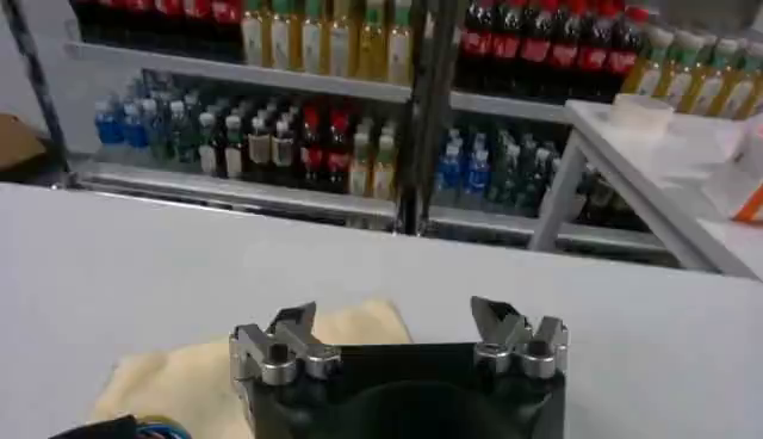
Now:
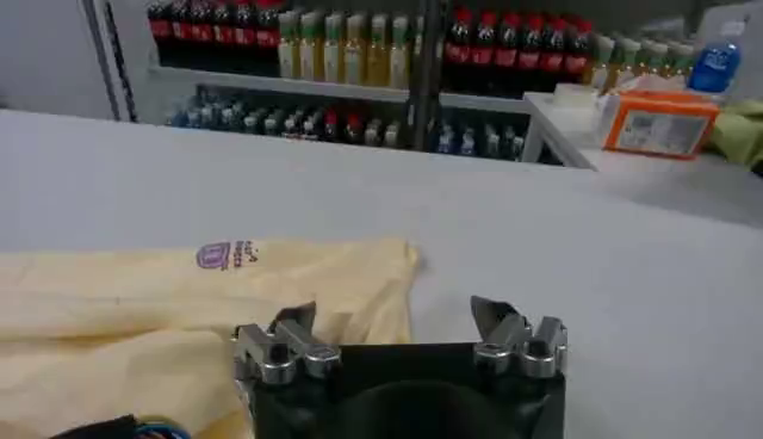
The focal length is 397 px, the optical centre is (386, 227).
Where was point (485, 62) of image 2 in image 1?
[511, 55]
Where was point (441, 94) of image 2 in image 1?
[452, 94]
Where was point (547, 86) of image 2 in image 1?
[586, 90]
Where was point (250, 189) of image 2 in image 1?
[141, 401]
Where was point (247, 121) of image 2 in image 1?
[203, 118]
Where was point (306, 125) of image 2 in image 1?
[280, 126]
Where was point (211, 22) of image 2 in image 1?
out of view
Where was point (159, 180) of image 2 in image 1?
out of view
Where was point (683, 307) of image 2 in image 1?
out of view
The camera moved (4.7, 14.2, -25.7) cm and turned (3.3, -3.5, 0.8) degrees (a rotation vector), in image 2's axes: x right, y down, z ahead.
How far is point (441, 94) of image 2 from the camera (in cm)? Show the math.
Match in image 1: (452, 94)
Lens distortion: small
With the camera's turn undone = (452, 94) rotated by (-3.3, 3.5, -0.8) degrees = (474, 117)
Disparity in x = 474 - 441 = 33 px
Pixels from centre = 474 - 386 = 88 px
Depth = (focal length · move right - pixels from centre · move ahead) / disparity = (397 · 4.7 - 88 · (-25.7)) / 33 = (1865.9 - (-2261.6)) / 33 = 4127.5 / 33 = 125.1 cm
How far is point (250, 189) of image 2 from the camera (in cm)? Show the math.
Match in image 1: (141, 401)
Lens distortion: small
With the camera's turn undone = (141, 401) rotated by (-3.3, 3.5, -0.8) degrees = (170, 426)
Disparity in y = 426 - 189 = 237 px
Pixels from centre = 426 - 227 = 199 px
Depth = (focal length · move down - pixels from centre · move ahead) / disparity = (397 · 14.2 - 199 · (-25.7)) / 237 = (5637.4 - (-5114.3)) / 237 = 10751.7 / 237 = 45.4 cm
